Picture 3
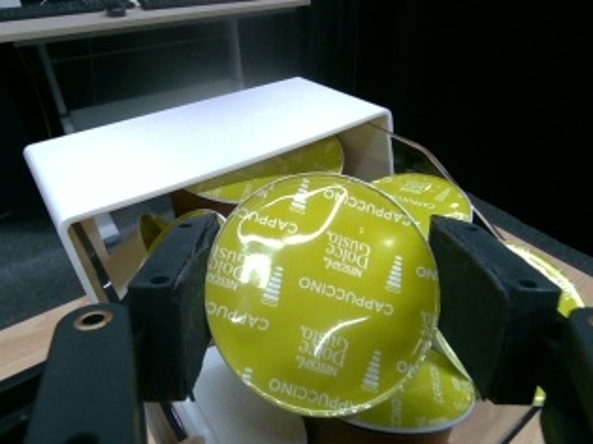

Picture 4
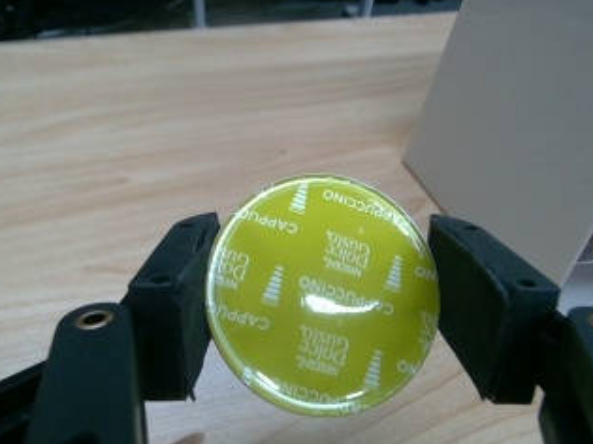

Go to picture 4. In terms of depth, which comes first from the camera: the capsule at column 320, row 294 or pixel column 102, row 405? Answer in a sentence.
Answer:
Depth-wise, of the capsule at column 320, row 294 and pixel column 102, row 405, the nearer is pixel column 102, row 405.
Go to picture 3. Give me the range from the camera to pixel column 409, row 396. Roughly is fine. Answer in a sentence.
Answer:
The image puts pixel column 409, row 396 at a depth of 4 in.
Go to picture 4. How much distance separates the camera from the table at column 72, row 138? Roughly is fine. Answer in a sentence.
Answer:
The table at column 72, row 138 lies at roughly 10 in from the camera.
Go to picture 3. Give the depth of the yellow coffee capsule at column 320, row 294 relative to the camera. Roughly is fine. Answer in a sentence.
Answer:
The z-distance from the camera to the yellow coffee capsule at column 320, row 294 is 3 in.
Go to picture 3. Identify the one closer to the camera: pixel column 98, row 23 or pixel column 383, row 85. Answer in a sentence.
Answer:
Between pixel column 98, row 23 and pixel column 383, row 85, the one that comes first in depth is pixel column 98, row 23.
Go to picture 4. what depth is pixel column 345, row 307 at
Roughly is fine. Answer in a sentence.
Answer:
The estimated depth of pixel column 345, row 307 from the camera is 3 in.
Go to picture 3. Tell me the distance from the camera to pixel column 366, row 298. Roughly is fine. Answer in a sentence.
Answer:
The image puts pixel column 366, row 298 at a depth of 3 in.
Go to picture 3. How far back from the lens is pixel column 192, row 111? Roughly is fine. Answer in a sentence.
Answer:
The depth at pixel column 192, row 111 is 7 in.
